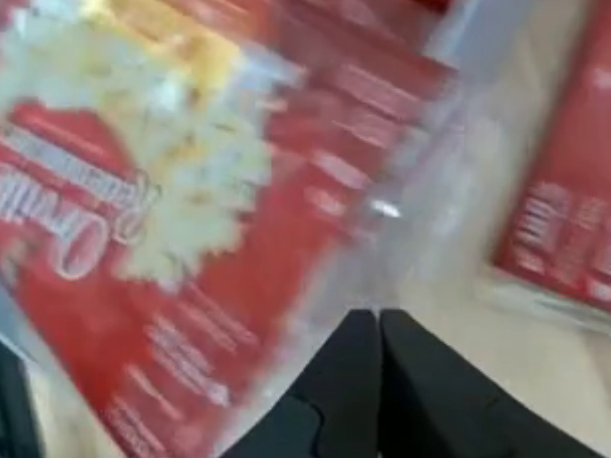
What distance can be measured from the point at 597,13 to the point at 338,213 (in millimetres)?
86

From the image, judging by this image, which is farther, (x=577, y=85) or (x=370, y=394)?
(x=577, y=85)

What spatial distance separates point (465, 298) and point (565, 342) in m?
0.031

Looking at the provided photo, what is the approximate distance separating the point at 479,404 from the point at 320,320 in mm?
95

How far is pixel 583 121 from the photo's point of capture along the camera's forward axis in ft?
0.537

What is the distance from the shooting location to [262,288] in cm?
16.4

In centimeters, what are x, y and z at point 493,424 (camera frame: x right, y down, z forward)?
(1.9, 2.0, 6.7)

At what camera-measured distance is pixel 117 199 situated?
18.2 cm

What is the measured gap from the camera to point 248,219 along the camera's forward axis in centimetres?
16.8

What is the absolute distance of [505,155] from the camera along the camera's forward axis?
0.187 metres

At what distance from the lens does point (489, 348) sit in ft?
0.643

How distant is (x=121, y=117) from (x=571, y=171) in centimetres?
12.3

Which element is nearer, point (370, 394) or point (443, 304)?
point (370, 394)

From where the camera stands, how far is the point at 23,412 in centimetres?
23.4

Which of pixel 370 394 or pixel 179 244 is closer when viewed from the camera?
pixel 370 394

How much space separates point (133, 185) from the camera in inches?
7.12

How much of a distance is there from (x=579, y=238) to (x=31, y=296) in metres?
0.150

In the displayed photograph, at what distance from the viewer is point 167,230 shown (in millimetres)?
175

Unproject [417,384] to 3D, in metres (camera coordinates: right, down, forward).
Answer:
(0.013, 0.018, 0.076)

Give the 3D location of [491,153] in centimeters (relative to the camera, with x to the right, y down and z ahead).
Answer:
(5.4, -2.2, 18.9)

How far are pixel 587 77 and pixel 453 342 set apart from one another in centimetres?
8.4
